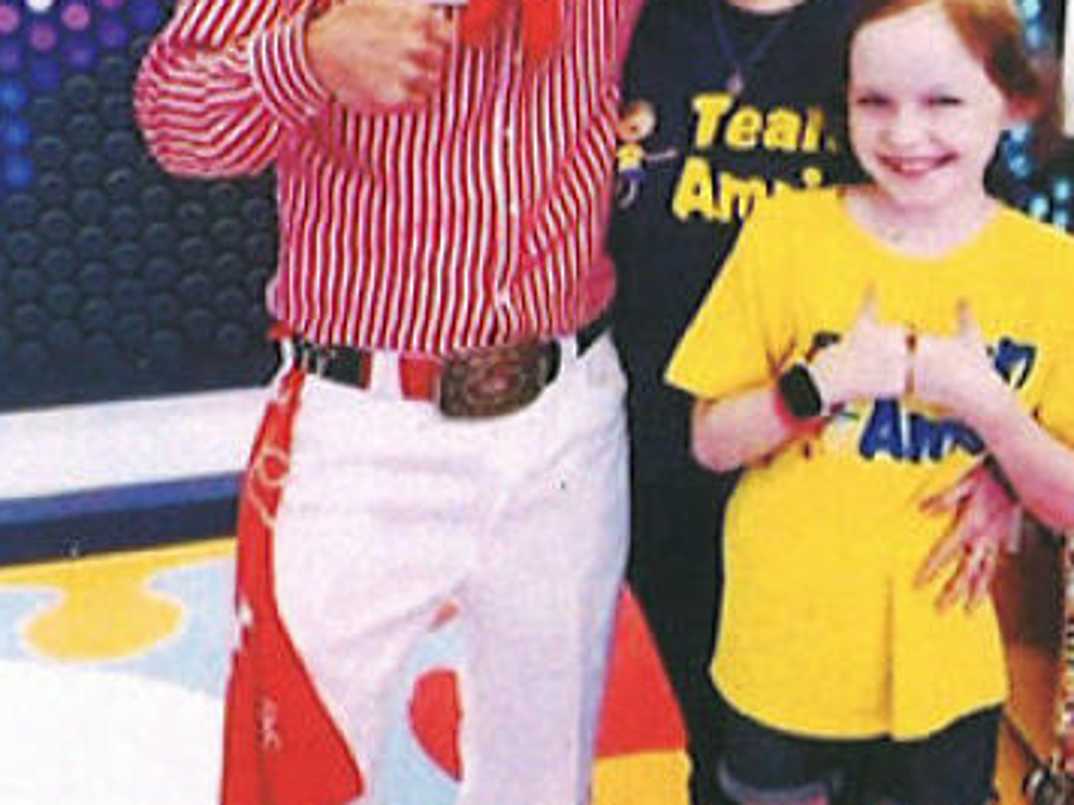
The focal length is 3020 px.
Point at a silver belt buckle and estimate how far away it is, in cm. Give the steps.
Location: (493, 381)
Endpoints: (438, 399), (547, 363)
Size in pixels = sqrt((547 - 438)**2 + (399 - 363)**2) = 115 px
Real size ~ 10.7 cm
Depth = focal length * real size / size in pixels = 3020 * 10.7 / 115 = 281.0 cm
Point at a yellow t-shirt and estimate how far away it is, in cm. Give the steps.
Location: (885, 462)
Endpoints: (807, 734), (1000, 209)
Size in pixels = sqrt((1000 - 807)**2 + (734 - 209)**2) = 559 px
Real size ~ 50.8 cm
Depth = focal length * real size / size in pixels = 3020 * 50.8 / 559 = 274.4 cm
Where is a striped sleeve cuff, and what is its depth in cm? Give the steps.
Location: (288, 73)
Endpoints: (276, 25), (303, 125)
Size in pixels = sqrt((303 - 276)**2 + (125 - 25)**2) = 104 px
Real size ~ 9.0 cm
Depth = focal length * real size / size in pixels = 3020 * 9.0 / 104 = 261.3 cm
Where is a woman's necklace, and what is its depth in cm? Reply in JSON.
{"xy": [761, 40], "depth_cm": 274.9}
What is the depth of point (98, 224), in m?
2.857
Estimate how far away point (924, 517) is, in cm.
273.2
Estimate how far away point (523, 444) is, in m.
2.842
